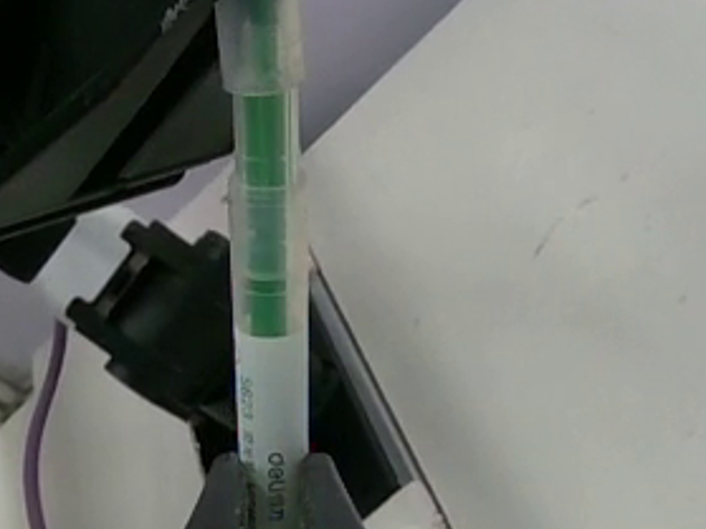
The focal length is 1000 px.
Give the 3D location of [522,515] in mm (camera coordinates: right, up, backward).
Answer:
(75, -112, -441)

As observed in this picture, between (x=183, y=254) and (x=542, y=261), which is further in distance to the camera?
(x=542, y=261)

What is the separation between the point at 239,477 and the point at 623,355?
353mm

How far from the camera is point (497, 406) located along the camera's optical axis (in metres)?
0.49

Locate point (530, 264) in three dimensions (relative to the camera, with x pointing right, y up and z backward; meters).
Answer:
(0.093, -0.001, -0.533)

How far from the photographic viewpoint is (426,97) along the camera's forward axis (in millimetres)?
692

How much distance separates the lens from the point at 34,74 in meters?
0.15

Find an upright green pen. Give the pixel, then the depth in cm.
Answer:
(264, 173), 11.9 cm

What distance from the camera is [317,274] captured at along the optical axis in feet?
2.13

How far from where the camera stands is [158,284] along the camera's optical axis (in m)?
0.48

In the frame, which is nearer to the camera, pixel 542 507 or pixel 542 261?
pixel 542 507

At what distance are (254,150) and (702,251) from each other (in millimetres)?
386

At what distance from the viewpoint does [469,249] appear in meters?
0.57

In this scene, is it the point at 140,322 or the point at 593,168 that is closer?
the point at 140,322

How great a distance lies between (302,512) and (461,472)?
359mm

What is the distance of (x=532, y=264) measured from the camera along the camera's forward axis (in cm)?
53.1

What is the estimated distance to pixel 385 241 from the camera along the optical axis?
62.7 centimetres

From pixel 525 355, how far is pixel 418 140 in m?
0.22
